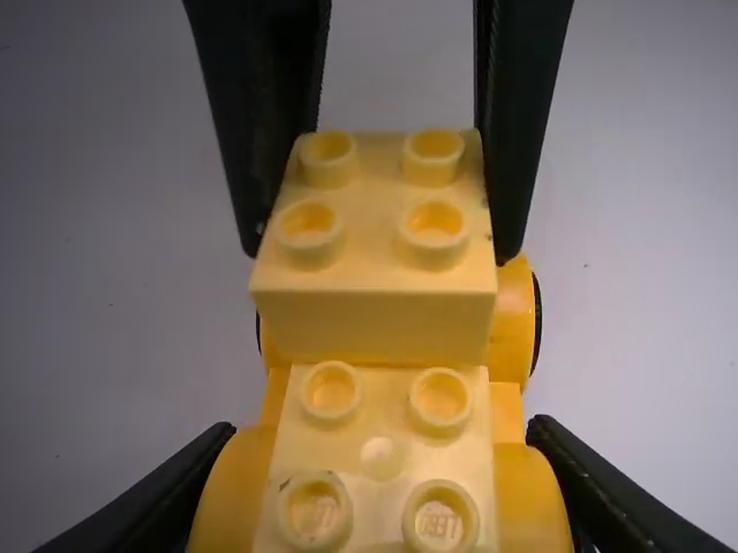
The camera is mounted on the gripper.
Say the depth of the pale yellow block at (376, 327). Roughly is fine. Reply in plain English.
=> Its depth is about 0.07 metres.
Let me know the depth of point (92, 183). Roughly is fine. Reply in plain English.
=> Looks like 0.16 metres.
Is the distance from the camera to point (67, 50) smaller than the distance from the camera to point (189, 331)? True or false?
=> false
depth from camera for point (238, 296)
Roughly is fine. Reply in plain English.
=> Roughly 0.13 metres.
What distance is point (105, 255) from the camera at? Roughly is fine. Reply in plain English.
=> 0.14 metres from the camera.
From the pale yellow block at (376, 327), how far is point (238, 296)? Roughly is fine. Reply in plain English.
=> I get 0.08 metres.
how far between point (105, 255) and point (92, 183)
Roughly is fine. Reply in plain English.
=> My estimate is 0.04 metres.
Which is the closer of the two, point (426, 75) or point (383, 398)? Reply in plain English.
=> Point (383, 398) is in front.
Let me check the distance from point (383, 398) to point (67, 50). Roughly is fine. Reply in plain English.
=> Approximately 0.26 metres.
